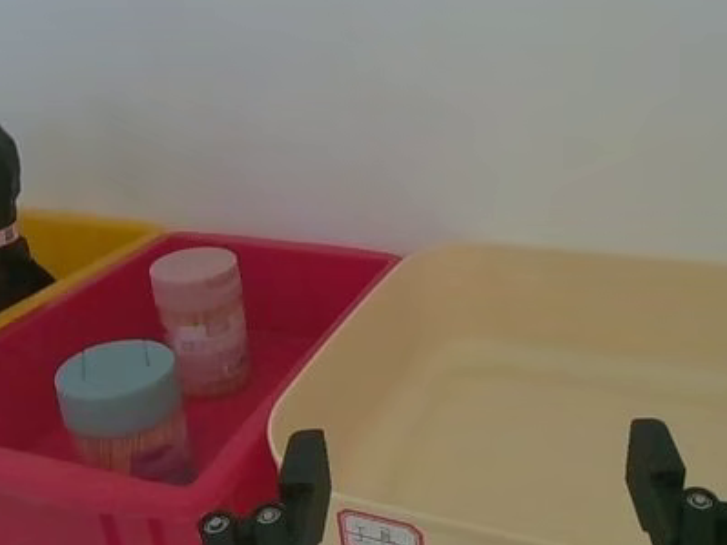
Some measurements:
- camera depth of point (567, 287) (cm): 44
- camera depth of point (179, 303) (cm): 42
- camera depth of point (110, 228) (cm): 54
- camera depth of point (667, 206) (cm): 41
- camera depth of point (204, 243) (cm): 51
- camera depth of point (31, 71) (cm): 54
